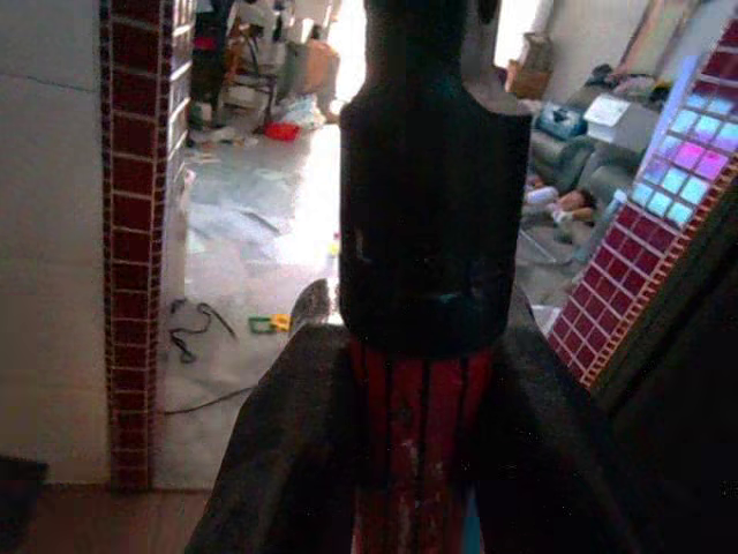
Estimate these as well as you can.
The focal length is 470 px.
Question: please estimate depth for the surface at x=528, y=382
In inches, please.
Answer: 2.5 in

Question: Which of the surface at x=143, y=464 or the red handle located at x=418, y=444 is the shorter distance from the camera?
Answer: the red handle located at x=418, y=444

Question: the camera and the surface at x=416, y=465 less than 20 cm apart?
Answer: yes

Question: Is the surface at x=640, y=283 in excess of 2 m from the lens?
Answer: no

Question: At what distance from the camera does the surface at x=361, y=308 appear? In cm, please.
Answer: 6.2 cm

